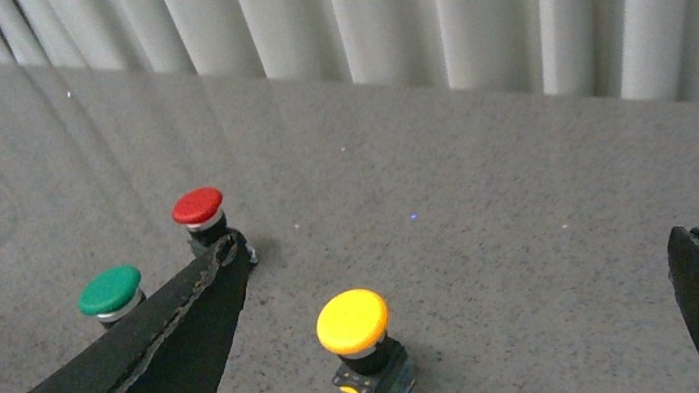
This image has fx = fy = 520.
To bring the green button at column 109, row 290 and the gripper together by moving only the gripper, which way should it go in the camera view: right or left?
left
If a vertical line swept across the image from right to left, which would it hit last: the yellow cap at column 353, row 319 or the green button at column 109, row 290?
the green button
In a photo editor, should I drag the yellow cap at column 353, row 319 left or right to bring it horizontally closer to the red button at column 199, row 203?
left
